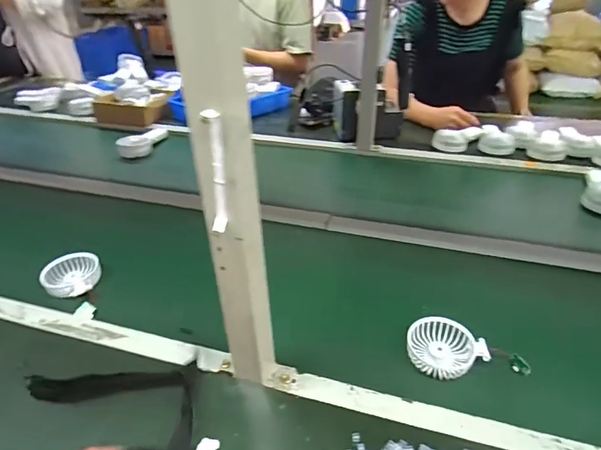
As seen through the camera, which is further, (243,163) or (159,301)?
(159,301)

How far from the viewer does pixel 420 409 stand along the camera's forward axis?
505mm

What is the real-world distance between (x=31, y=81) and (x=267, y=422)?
6.219 feet

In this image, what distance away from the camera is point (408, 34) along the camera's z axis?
42.74 inches

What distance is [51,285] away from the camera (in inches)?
28.14

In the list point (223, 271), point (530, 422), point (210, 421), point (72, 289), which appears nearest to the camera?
point (223, 271)

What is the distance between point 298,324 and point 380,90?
68.1 centimetres

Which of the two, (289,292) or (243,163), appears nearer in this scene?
(243,163)

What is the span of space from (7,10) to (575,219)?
6.802 feet

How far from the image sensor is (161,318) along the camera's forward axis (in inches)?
26.96

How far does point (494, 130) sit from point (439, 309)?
1.840ft

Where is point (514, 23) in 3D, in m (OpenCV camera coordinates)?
(0.650, -0.614, 1.271)

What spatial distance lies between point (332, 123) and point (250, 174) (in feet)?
3.098

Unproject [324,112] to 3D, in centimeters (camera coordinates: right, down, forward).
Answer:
(7.6, -35.2, 132.0)

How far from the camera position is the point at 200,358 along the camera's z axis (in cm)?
56.2

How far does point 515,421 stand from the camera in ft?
2.964

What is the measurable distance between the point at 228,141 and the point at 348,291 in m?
0.642

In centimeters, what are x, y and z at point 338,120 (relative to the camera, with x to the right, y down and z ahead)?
(10.7, -29.6, 119.8)

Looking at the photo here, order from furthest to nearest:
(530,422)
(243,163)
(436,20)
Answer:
(436,20)
(530,422)
(243,163)

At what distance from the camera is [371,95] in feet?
3.505

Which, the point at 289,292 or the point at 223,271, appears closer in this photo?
the point at 223,271

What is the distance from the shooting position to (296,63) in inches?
63.28

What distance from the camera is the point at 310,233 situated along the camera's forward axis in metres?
0.903
